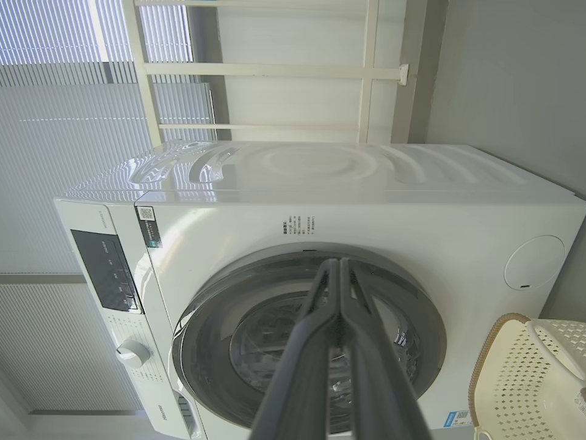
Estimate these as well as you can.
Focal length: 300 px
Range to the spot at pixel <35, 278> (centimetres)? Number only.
135.0

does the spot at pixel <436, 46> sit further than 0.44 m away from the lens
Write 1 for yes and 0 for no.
1

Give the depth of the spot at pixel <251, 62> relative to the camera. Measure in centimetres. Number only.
84.7

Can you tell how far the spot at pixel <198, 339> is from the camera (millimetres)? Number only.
483

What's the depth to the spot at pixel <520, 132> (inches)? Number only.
20.3

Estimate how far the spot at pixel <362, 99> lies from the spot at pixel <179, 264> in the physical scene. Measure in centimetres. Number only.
68.6

